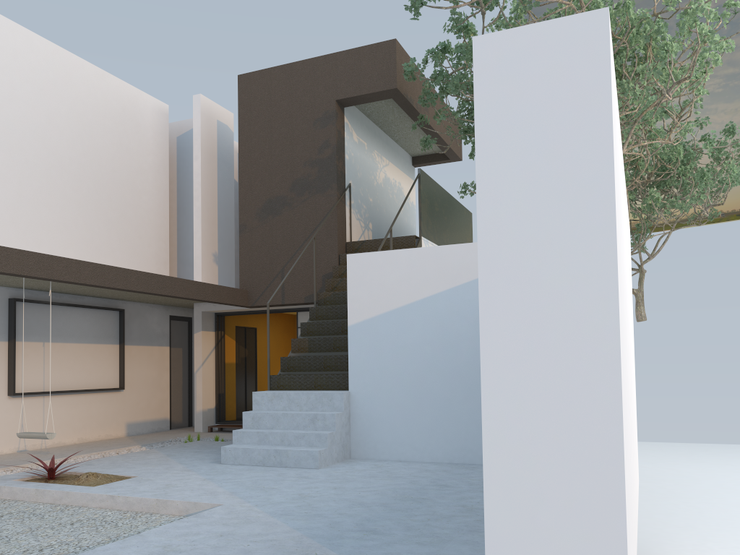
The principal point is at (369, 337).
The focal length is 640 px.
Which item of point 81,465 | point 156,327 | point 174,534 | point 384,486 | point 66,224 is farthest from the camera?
point 156,327

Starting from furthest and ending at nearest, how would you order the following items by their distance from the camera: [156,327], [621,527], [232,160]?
[232,160]
[156,327]
[621,527]

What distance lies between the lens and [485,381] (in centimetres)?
236

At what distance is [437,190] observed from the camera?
1034 cm

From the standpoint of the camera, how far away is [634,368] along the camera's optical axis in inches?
213

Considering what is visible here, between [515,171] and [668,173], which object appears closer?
[515,171]

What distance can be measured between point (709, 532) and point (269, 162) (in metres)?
7.77

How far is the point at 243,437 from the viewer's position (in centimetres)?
687

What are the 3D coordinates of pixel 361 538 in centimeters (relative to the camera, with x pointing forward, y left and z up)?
(373, 5, -117)

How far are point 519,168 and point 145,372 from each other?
9489mm

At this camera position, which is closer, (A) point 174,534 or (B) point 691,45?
(A) point 174,534

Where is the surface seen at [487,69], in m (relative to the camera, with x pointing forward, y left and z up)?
(2.39, -0.44, 1.01)

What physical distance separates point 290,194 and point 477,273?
438 cm

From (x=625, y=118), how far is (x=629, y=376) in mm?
9603

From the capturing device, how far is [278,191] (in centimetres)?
994

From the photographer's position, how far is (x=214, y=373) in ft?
36.4

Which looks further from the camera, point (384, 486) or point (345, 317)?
point (345, 317)

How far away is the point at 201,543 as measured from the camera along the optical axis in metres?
3.67

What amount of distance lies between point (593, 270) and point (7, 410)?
8341 millimetres

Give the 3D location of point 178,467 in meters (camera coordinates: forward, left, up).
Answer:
(6.55, 1.97, -1.33)

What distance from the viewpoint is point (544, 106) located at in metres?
2.30

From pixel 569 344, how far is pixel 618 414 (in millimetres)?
288

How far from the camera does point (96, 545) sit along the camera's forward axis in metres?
4.09
